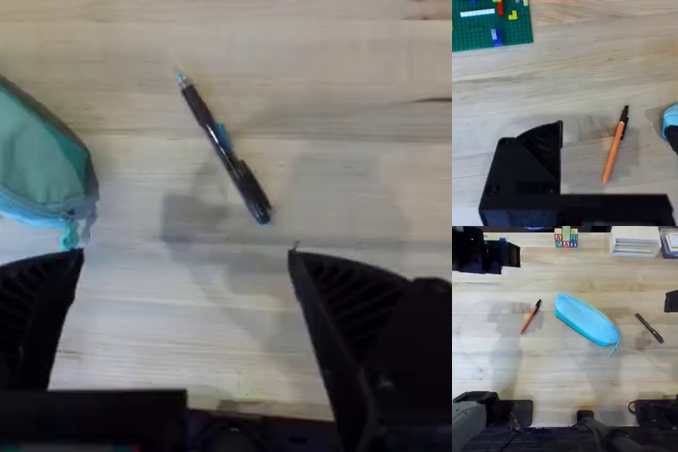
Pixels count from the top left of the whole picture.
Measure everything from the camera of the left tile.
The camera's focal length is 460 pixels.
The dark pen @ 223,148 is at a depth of 375 millimetres.
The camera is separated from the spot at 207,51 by 371 millimetres.
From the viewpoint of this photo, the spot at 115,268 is 402 millimetres away.
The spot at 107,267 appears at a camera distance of 402 millimetres.
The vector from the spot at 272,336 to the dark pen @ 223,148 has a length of 169 millimetres.
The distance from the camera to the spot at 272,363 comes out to 413 millimetres.
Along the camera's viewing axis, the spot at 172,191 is 390 millimetres out.
